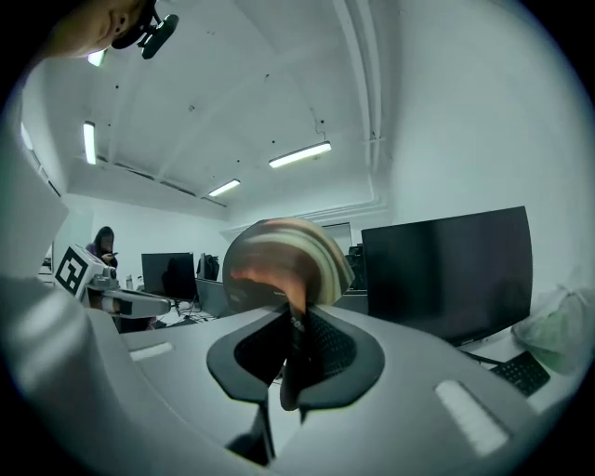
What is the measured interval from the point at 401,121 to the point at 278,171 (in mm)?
2924

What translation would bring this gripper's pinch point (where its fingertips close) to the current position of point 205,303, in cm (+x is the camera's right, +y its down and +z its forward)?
(-66.1, 43.5, 73.4)

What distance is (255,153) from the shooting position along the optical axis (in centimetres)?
283.4

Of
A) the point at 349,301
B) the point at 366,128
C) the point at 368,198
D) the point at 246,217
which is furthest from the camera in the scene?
the point at 246,217

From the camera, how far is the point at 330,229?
364.4 centimetres

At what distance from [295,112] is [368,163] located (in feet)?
5.54

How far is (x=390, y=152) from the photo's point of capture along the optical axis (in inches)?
84.69

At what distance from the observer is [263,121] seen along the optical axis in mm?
2040

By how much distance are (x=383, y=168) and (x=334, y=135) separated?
137.8 centimetres

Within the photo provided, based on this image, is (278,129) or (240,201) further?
(240,201)

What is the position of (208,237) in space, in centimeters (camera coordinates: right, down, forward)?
(-306.5, 7.4, 427.9)

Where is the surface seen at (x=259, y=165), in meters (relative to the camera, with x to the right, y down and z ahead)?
(-0.997, -1.750, 3.268)

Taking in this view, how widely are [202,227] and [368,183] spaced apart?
5021mm

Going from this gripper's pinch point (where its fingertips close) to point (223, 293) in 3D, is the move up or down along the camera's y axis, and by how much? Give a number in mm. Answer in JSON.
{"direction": "down", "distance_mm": 291}

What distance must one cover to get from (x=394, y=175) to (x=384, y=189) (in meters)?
0.61

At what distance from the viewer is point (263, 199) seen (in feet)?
13.91

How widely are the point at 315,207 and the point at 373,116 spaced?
7.575 feet

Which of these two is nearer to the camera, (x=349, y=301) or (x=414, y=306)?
(x=414, y=306)

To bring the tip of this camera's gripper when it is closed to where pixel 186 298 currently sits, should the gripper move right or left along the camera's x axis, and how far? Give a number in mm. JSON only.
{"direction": "left", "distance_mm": 807}

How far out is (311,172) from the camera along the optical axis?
11.593 feet

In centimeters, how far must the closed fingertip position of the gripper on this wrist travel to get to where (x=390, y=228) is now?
32.4

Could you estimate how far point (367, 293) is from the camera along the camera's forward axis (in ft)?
1.07

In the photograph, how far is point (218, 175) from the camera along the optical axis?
3416 mm

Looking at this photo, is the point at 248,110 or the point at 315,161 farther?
the point at 315,161

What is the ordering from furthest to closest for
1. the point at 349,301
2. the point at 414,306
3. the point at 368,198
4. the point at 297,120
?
the point at 368,198
the point at 297,120
the point at 349,301
the point at 414,306

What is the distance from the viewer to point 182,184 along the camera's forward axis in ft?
11.30

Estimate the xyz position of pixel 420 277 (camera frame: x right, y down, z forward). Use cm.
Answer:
(29.5, 10.3, 27.3)
